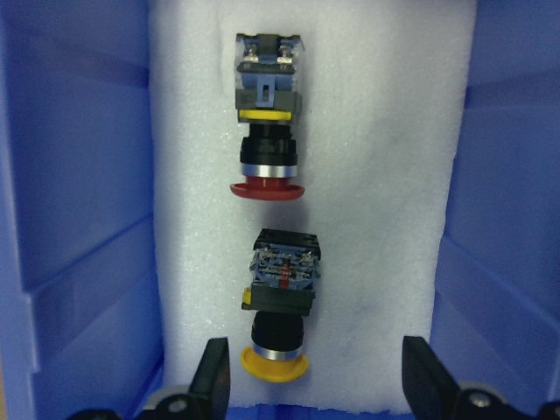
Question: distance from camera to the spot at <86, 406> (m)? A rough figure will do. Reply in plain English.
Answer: Looking through the camera, the spot at <86, 406> is about 0.18 meters away.

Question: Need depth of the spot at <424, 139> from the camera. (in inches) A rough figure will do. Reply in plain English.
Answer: From the lens, the spot at <424, 139> is about 9 inches away.

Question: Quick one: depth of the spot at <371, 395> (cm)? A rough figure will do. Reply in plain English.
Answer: Measured from the camera, the spot at <371, 395> is 25 centimeters away.

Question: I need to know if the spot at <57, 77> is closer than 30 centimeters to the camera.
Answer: yes

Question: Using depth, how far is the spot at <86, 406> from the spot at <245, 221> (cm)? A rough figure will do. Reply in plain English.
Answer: The distance separating the spot at <86, 406> and the spot at <245, 221> is roughly 12 centimeters.

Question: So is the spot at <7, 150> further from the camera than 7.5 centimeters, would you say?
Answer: yes

